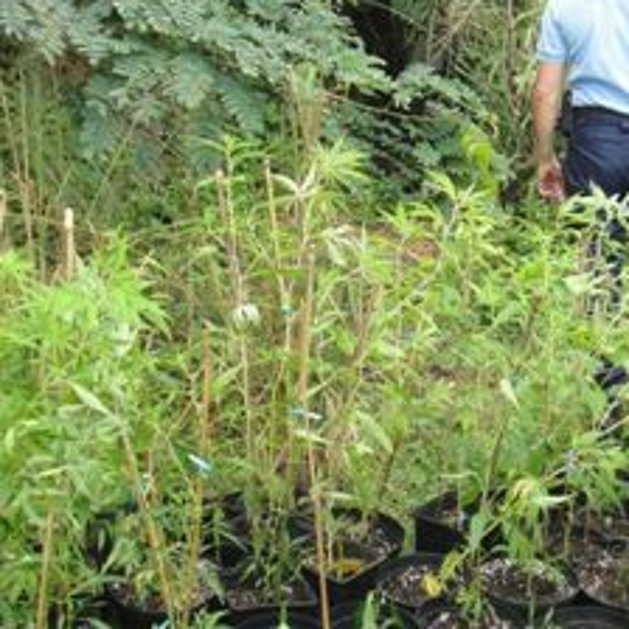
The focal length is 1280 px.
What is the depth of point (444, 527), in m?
3.588
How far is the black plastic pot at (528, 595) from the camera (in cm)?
321.9
